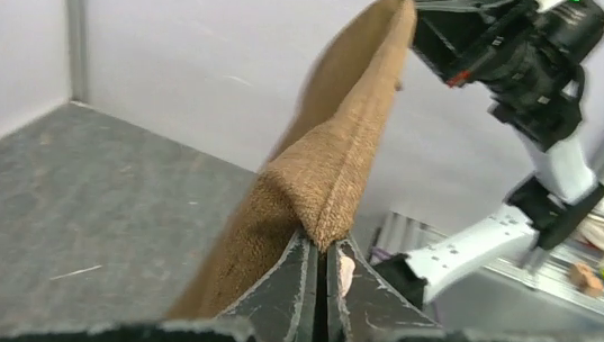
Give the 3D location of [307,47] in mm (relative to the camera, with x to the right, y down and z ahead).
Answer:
(11, -221, 874)

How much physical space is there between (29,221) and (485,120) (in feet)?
2.510

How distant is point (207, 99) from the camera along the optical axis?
100.3cm

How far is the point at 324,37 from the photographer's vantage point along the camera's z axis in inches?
33.61

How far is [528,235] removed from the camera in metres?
0.673

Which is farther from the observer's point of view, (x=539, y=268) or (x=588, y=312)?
(x=539, y=268)

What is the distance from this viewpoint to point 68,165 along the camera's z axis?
35.36 inches

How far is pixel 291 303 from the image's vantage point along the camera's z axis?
0.278ft

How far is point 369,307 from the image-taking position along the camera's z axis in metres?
0.081

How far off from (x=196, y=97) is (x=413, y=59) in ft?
1.477

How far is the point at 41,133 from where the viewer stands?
950 mm

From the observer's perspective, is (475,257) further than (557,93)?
Yes

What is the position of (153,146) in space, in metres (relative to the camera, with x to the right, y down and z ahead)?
(-0.296, -0.049, 0.991)

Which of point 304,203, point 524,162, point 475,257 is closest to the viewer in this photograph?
point 304,203

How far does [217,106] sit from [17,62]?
0.369 meters

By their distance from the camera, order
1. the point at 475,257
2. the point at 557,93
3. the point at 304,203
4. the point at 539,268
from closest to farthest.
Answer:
the point at 304,203 < the point at 557,93 < the point at 475,257 < the point at 539,268

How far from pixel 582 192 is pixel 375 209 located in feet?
1.424

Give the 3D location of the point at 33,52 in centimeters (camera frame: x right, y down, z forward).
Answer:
(-50.8, -22.5, 94.3)

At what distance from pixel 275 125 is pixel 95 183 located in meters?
0.347

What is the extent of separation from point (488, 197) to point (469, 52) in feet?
1.872

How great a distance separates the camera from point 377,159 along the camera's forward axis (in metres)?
0.947

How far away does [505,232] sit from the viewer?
0.676 meters

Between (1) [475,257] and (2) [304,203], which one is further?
(1) [475,257]
